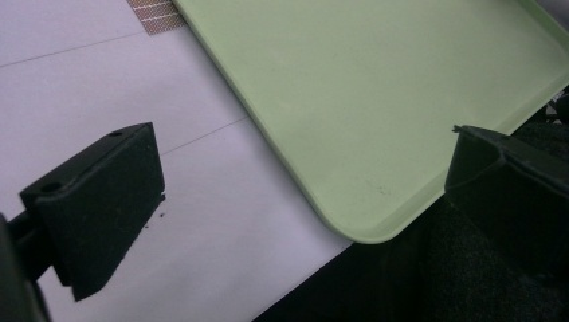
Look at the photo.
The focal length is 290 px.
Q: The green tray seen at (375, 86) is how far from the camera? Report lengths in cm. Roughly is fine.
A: Close to 24 centimetres.
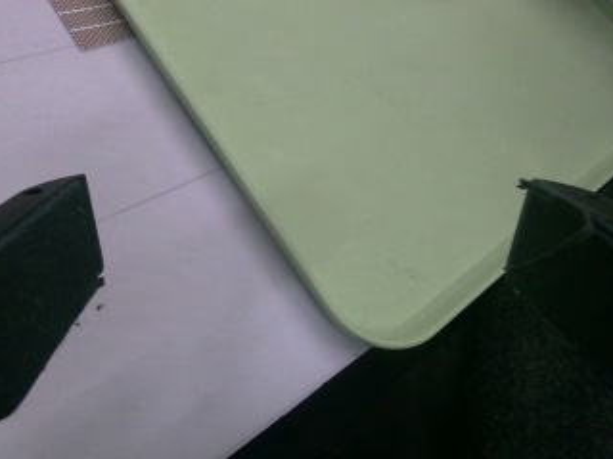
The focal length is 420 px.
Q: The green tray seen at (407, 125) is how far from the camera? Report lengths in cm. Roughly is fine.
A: Close to 25 centimetres.
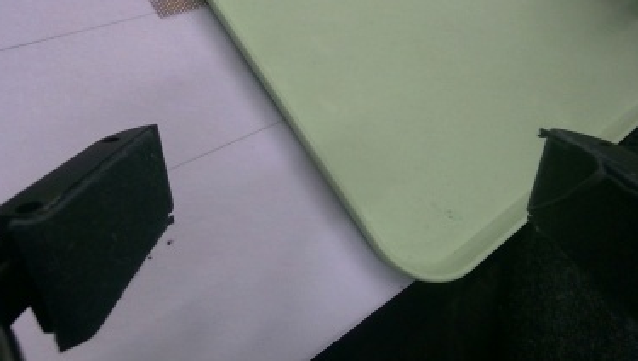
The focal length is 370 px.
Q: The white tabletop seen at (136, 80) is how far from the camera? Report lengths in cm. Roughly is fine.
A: Close to 19 centimetres.
